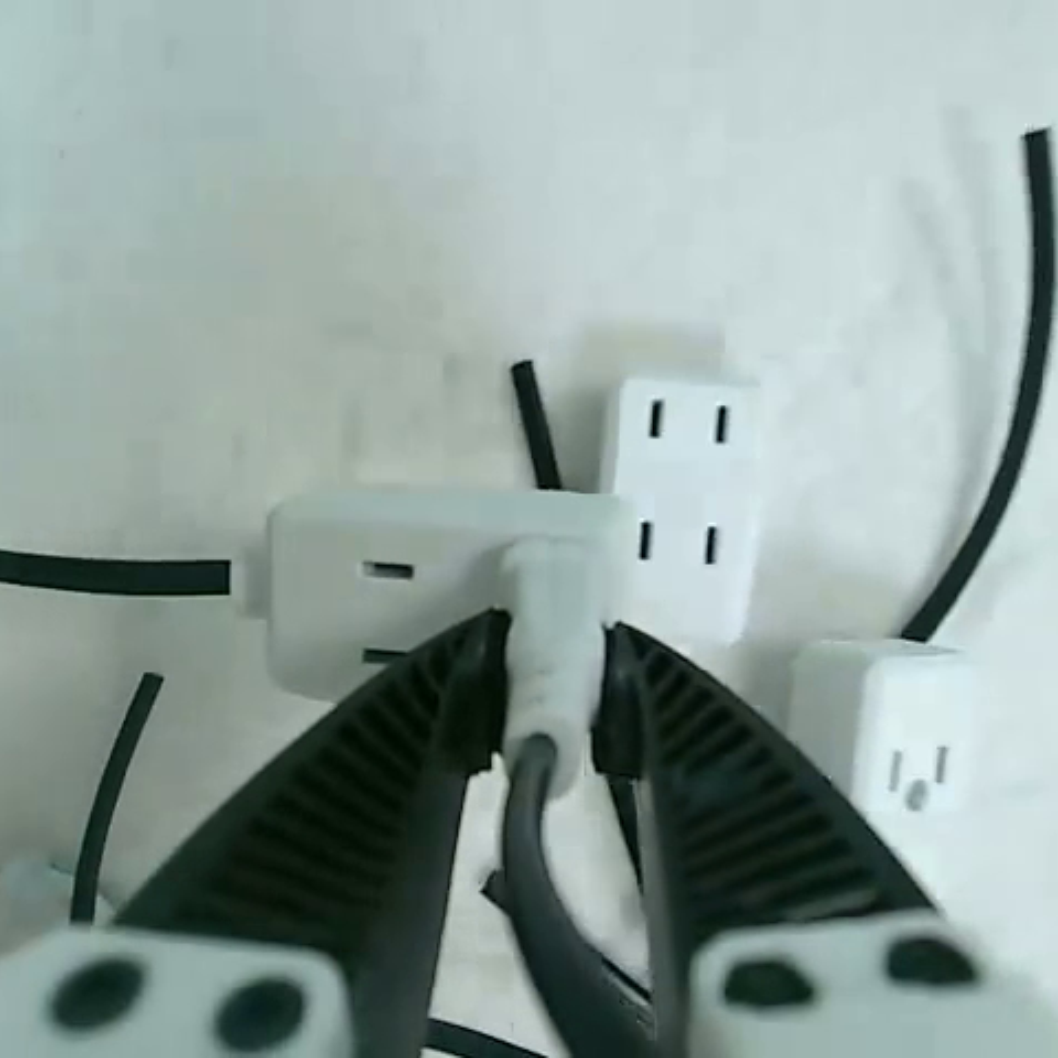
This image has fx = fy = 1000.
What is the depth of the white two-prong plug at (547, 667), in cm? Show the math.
Actual span ≈ 1.2 cm
Endpoints: (508, 667), (602, 667)
Span in pixels = 602 − 508 = 94 px
Distance from the camera = focal length × actual span ÷ span in pixels = 1000 × 1.2 ÷ 94 = 12.8 cm
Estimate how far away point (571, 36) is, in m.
0.208
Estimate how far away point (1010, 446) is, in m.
0.201
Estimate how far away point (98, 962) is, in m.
0.074
